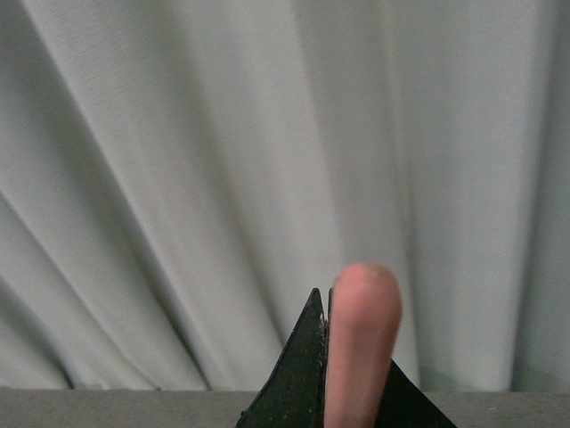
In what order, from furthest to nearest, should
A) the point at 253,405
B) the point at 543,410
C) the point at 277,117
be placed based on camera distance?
the point at 543,410 → the point at 277,117 → the point at 253,405

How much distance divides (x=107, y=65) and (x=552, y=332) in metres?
0.555

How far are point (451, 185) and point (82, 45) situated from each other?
32.2 centimetres

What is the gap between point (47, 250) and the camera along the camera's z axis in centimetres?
38.6

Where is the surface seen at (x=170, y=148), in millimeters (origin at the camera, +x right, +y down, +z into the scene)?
(-101, -61, 310)

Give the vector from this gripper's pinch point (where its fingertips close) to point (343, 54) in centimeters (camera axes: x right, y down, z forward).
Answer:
(3.5, -14.4, 16.3)

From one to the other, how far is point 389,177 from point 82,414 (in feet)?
1.988

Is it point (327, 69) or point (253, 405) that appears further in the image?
point (327, 69)

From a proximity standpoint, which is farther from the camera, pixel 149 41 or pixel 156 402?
pixel 156 402

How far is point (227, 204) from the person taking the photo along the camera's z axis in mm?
366

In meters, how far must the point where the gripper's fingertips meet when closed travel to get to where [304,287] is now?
0.314

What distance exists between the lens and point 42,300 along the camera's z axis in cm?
46.2

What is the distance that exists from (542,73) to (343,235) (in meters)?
0.193

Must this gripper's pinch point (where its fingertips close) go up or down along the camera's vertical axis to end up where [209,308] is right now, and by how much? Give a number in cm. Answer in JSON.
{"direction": "down", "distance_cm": 8.4}

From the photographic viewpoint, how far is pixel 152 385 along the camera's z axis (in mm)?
563

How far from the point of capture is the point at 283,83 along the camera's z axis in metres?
0.274

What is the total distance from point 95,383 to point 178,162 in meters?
0.491

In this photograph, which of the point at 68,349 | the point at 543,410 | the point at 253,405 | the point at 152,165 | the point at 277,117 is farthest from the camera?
the point at 68,349

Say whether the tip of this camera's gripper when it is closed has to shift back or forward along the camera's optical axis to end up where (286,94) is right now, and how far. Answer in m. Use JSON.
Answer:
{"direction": "forward", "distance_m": 0.178}

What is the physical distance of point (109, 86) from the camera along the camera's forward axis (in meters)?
0.273

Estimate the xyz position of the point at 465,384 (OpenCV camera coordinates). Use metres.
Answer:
(0.238, 0.220, 0.465)

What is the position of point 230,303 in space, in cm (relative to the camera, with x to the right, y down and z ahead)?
(-6.4, 9.8, 40.9)

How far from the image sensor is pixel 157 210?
13.35 inches

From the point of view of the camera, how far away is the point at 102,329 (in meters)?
0.485

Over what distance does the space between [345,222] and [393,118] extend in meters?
0.099

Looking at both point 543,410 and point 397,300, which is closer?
point 397,300

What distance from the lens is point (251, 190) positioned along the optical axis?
0.358 metres
